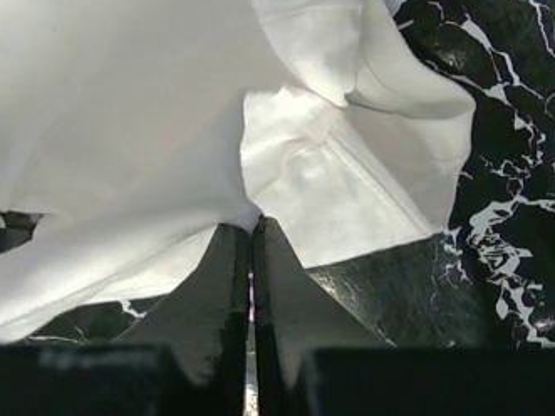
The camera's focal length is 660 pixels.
Measured from the camera, the surface at (x=39, y=98) is 31 cm away.
Along the camera's viewing axis, the surface at (x=549, y=202) is 33 cm out.
In this image, the depth of the surface at (x=274, y=2) is roughly 26 cm.
